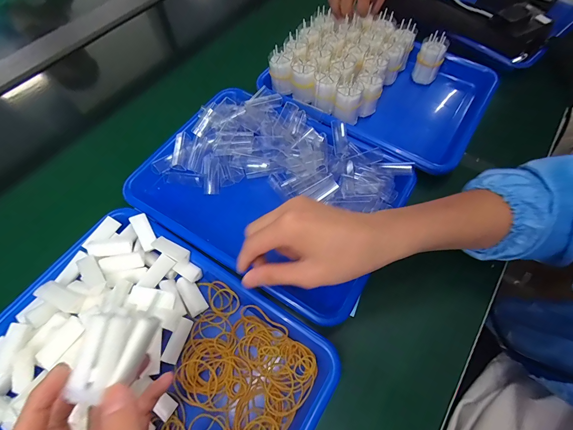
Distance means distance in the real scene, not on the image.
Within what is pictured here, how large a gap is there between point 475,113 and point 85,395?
2.087ft

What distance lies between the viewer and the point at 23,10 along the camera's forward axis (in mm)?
1039

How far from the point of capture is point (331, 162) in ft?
1.314

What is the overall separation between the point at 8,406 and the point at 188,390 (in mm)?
168

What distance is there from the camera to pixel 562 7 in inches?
21.56

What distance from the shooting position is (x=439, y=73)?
513 mm

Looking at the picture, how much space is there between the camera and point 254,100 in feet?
1.431

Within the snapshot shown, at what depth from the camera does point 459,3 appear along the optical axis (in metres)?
0.607

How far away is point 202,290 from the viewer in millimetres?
342

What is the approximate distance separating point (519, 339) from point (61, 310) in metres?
0.559

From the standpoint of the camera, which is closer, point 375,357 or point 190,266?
point 190,266

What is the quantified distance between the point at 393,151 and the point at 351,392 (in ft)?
1.072

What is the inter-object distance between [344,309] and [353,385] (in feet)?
0.492

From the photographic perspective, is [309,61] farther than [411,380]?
Yes

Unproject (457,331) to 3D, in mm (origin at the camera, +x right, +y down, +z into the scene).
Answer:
(217, 148, 370)

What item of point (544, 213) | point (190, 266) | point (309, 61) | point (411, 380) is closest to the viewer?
point (544, 213)

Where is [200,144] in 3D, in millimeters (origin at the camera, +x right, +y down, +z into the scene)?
(-124, -102, 422)

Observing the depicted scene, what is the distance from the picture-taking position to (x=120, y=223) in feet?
1.203

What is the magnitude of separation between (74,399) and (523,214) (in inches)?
15.06

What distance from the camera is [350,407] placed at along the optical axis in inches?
14.69

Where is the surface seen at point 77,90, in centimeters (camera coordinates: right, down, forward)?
(-105.0, -62.7, 146.4)

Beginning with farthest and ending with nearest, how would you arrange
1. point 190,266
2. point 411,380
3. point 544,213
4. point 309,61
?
point 309,61 > point 411,380 > point 190,266 > point 544,213

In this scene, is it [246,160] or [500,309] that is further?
[500,309]
